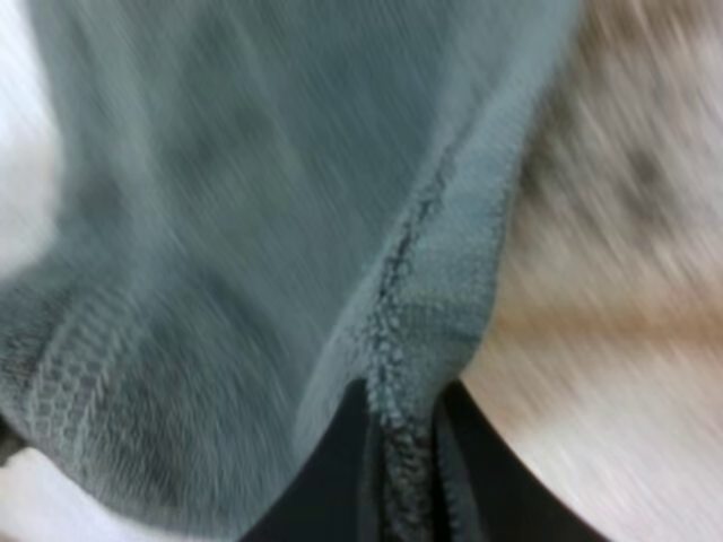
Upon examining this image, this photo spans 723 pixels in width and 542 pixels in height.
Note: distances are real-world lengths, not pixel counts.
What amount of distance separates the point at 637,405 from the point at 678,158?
6.5 cm

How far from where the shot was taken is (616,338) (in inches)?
7.25

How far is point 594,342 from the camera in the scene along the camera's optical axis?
18.8 cm

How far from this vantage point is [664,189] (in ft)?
0.564

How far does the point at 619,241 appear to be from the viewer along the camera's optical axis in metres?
0.180

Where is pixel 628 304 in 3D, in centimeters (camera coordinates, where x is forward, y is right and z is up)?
(18.1, 6.8, -0.6)

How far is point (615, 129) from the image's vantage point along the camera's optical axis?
176mm

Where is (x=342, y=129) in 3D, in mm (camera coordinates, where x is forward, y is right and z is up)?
(156, -6, 35)

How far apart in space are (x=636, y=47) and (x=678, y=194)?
38mm

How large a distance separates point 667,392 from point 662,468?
20 millimetres

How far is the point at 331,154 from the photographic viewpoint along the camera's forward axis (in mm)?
159

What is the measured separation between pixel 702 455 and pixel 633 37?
10.6 centimetres

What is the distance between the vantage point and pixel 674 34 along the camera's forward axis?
0.542 ft

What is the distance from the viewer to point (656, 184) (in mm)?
173

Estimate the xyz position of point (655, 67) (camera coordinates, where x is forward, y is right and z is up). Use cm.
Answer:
(16.9, 7.0, 5.2)

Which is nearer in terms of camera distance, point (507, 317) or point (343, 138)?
point (343, 138)

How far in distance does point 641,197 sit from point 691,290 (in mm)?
26

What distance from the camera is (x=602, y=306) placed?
0.607ft
